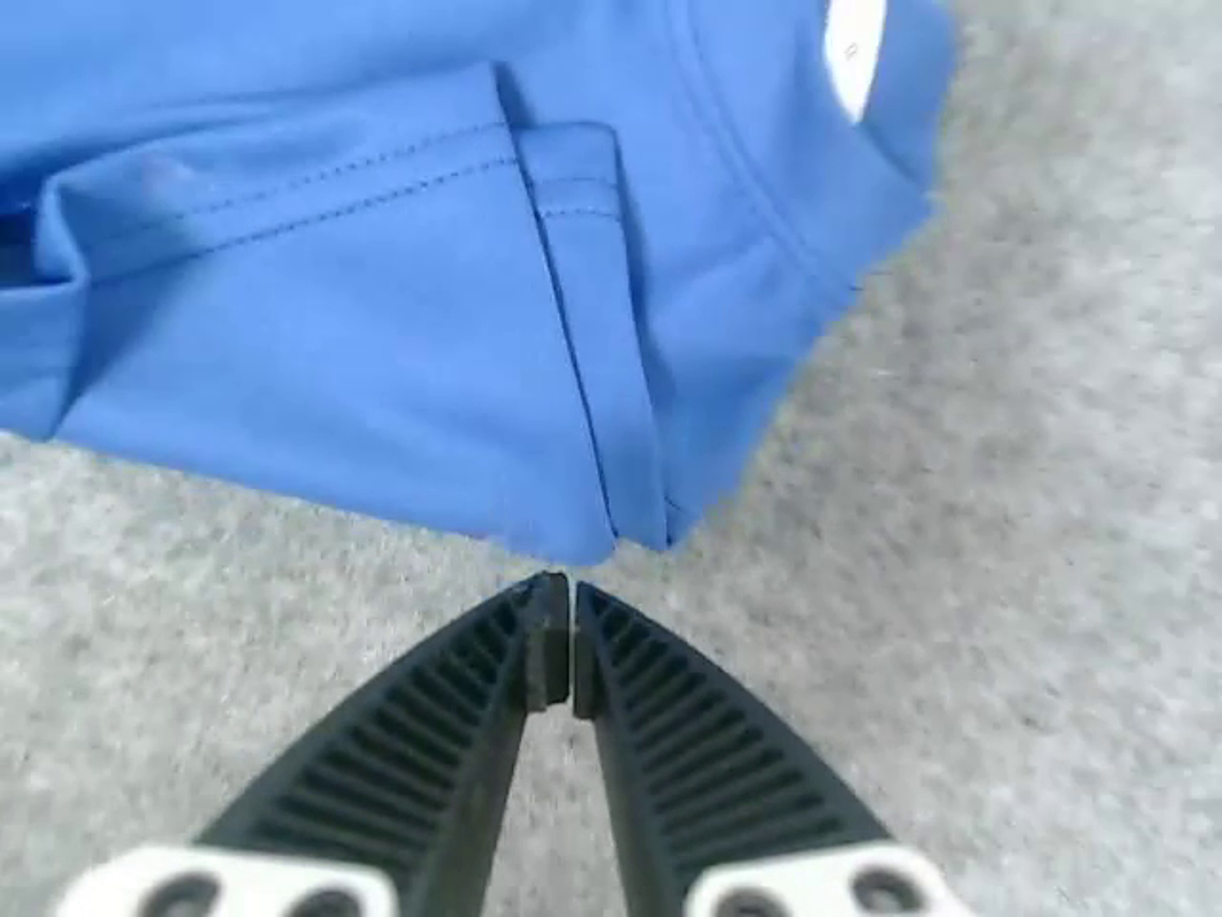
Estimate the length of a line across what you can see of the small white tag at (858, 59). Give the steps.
Actual span ~ 1.0 cm
Edge pixels: (824, 57), (878, 61)
Span in the image = sqrt((878 - 824)**2 + (61 - 57)**2) = 54 px
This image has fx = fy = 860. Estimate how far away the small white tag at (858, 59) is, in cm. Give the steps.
Distance from the camera = focal length * actual span / span in the image = 860 * 1.0 / 54 = 15.9 cm
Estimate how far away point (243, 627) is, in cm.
17.2
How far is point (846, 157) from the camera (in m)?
0.155
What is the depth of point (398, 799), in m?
0.086
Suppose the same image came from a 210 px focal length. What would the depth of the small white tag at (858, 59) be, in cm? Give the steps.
Distance from the camera = focal length * actual span / span in the image = 210 * 1.0 / 54 = 3.9 cm
